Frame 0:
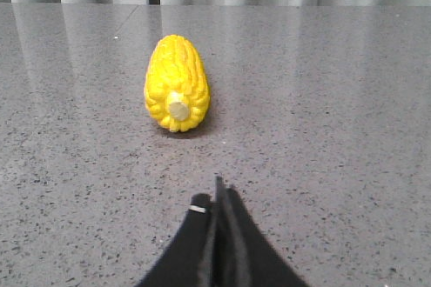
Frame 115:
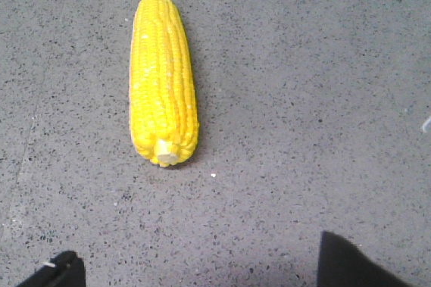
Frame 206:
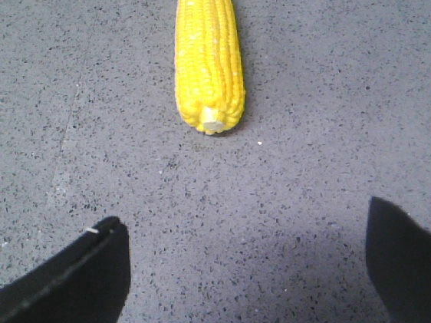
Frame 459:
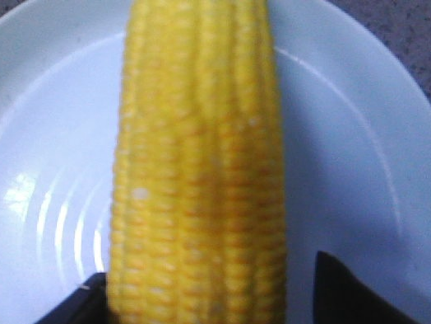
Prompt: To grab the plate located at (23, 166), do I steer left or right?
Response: left

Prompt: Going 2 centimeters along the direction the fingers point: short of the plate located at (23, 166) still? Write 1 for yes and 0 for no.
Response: 1

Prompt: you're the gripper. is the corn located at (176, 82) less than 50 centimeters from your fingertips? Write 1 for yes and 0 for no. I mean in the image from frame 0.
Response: 1

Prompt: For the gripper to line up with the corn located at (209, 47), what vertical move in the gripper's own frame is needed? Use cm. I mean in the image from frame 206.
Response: up: 3.6

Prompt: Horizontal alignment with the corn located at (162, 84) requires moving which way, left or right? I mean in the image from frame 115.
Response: left

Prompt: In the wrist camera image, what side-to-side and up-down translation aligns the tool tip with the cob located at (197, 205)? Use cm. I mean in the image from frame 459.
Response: left: 0.6 and up: 3.5

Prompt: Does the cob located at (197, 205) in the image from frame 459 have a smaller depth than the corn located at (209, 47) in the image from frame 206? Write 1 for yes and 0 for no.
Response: 1

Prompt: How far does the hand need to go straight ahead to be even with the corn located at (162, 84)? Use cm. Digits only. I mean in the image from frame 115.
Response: 17.5

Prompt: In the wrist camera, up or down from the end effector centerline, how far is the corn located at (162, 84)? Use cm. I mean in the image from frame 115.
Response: up: 3.6

